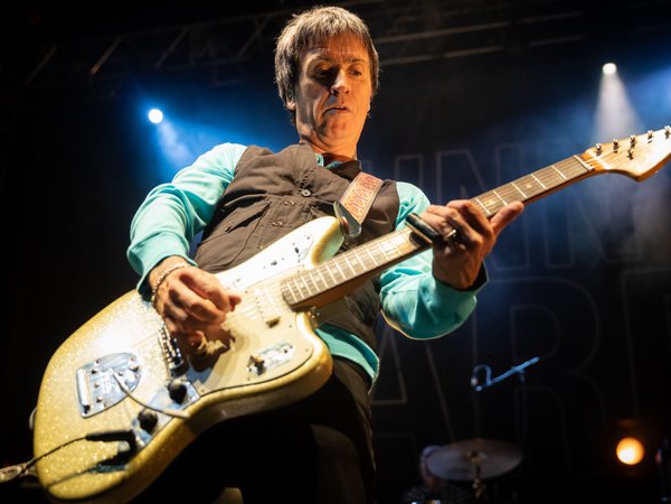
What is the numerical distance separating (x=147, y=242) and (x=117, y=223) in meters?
6.72

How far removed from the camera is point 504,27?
767 cm

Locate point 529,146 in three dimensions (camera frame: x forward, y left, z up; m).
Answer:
(7.84, -2.39, 1.30)

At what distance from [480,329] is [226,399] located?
5.98 meters

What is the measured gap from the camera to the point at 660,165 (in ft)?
7.83

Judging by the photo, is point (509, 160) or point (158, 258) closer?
point (158, 258)

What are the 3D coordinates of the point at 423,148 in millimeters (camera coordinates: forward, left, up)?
(8172, -1125, 1326)

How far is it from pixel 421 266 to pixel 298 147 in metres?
0.73

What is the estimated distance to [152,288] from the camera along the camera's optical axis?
209cm

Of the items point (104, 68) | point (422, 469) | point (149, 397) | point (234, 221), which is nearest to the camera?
point (149, 397)

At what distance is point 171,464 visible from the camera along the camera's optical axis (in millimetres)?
1868

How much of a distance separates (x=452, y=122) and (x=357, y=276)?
21.4 feet

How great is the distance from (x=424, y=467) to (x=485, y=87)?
15.4 feet

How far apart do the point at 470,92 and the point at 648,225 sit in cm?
269

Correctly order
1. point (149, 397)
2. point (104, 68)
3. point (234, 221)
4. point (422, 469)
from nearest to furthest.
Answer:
point (149, 397) < point (234, 221) < point (422, 469) < point (104, 68)

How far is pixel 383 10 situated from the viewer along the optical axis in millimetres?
7750

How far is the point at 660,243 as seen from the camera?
23.7ft

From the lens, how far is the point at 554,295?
7.36 meters

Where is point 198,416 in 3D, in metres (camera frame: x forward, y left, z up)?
(1.81, 0.39, -0.46)

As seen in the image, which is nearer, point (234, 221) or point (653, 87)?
point (234, 221)

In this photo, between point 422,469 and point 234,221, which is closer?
point 234,221

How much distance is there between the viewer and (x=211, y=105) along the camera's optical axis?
869cm

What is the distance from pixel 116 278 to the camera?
828 cm
